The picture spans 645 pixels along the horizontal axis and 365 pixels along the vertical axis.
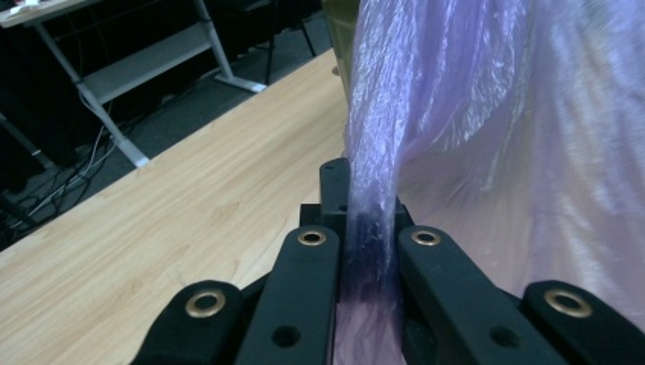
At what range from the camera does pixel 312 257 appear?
69 mm

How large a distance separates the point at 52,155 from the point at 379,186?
2158 mm

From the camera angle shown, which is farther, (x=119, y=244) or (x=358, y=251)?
(x=119, y=244)

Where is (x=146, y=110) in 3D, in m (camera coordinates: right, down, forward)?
(-1.078, -0.445, 2.013)

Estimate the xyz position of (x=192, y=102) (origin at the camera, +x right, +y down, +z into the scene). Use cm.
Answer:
(-80.5, -49.6, 203.6)

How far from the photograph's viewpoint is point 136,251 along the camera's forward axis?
0.340 m

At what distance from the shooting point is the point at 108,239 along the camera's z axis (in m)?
0.360

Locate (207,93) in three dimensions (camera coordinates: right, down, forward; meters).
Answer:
(-0.730, -0.567, 2.090)

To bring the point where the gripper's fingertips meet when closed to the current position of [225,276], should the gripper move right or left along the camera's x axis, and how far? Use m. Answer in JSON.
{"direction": "left", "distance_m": 0.097}

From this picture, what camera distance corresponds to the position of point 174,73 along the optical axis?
208.4 centimetres

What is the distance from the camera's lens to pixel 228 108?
6.244 feet

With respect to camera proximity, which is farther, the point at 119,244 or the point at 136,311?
the point at 119,244

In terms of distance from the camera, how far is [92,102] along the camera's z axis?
1.605 metres

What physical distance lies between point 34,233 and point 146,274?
0.633 feet

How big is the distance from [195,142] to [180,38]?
1.742 m

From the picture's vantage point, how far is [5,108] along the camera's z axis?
59.73 inches

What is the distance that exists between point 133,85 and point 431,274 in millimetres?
2065

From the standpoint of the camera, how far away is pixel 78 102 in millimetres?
1711

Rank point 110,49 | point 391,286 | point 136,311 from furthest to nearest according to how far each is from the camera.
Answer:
point 110,49
point 136,311
point 391,286

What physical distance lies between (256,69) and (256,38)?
1.023 feet

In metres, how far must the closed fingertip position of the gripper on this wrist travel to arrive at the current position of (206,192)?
0.309

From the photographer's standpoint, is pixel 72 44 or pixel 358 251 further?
pixel 72 44

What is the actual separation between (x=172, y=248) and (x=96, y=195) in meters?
0.173

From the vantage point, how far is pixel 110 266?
1.085 feet

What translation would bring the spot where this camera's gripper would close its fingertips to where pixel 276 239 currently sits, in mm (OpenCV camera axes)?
(-54, 47, 202)

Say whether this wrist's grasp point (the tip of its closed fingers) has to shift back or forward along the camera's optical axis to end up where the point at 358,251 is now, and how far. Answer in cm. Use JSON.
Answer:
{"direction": "back", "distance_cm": 3.0}

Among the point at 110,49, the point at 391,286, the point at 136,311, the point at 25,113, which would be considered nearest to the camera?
the point at 391,286
